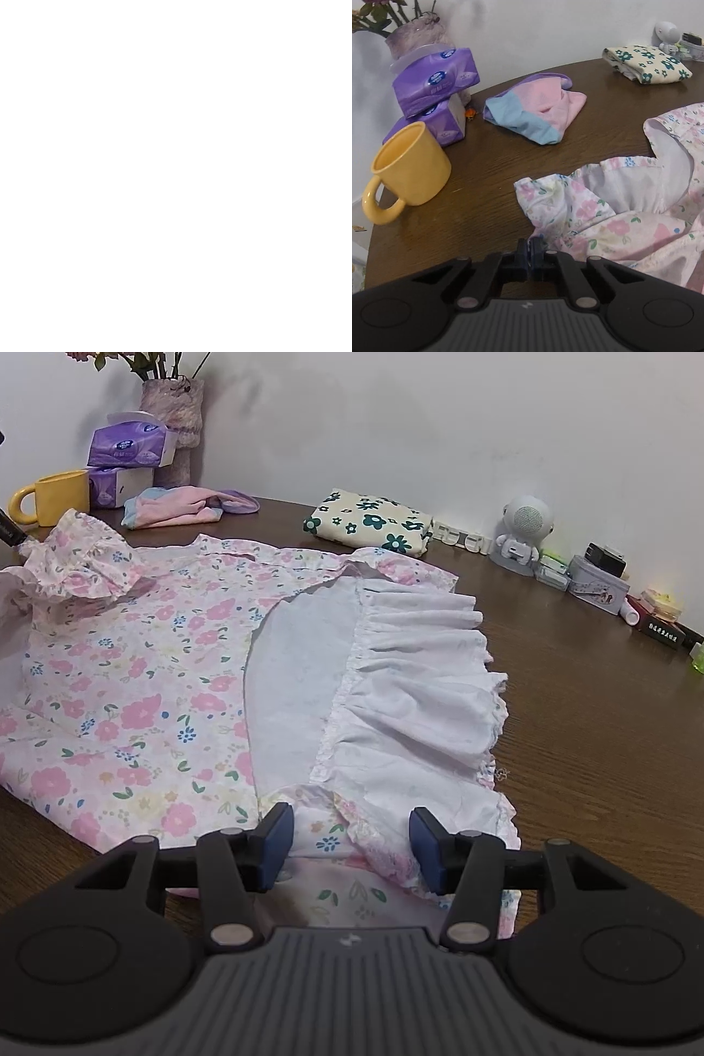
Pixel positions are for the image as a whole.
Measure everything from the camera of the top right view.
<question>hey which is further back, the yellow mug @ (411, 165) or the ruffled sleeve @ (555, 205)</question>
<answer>yellow mug</answer>
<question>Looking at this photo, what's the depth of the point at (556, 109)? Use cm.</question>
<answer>26.4</answer>
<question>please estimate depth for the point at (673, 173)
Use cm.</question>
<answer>17.2</answer>
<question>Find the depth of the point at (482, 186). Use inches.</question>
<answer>9.2</answer>
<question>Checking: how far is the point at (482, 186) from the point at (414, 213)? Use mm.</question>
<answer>106</answer>
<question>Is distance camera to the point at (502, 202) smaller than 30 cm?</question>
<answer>yes</answer>
